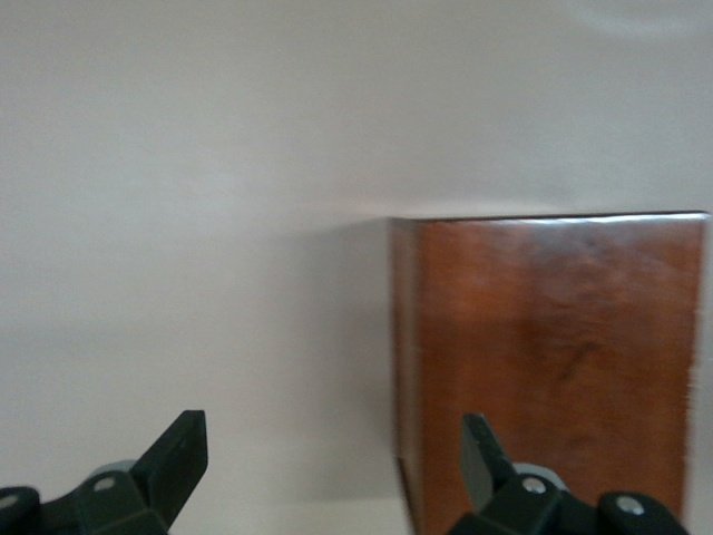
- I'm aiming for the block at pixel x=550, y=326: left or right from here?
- Pretty sure it's right.
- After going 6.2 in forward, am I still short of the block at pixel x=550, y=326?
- yes
